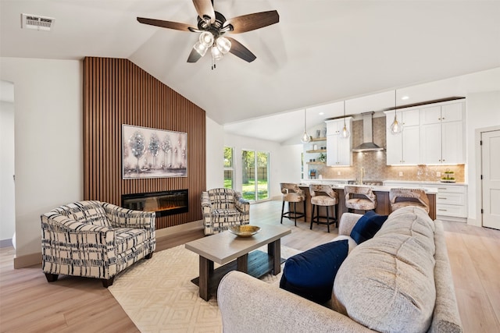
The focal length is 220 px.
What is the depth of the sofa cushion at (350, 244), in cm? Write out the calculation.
Edges: (337, 236), (353, 249)
True size: about 21.1 cm
Size in the image = sqrt((353 - 337)^2 + (249 - 236)^2) = 21 px
Distance from the camera = focal length * true size / size in the image = 220 * 21.1 / 21 = 221.0 cm
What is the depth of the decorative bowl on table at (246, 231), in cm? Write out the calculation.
Edges: (229, 230), (260, 228)
True size: about 36.7 cm
Size in the image = sqrt((260 - 229)^2 + (230 - 228)^2) = 31 px
Distance from the camera = focal length * true size / size in the image = 220 * 36.7 / 31 = 260.5 cm
